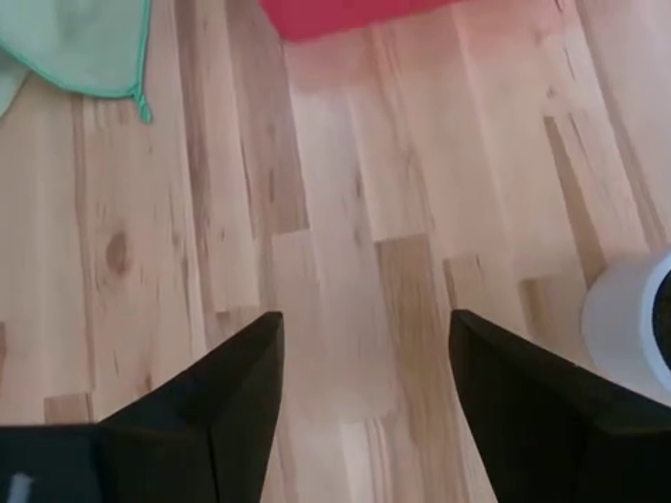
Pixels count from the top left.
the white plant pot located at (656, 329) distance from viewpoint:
23 centimetres
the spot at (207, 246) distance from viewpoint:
34 centimetres
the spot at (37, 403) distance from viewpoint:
33 centimetres
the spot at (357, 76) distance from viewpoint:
35 centimetres
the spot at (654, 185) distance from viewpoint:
31 centimetres
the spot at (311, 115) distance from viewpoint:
35 centimetres
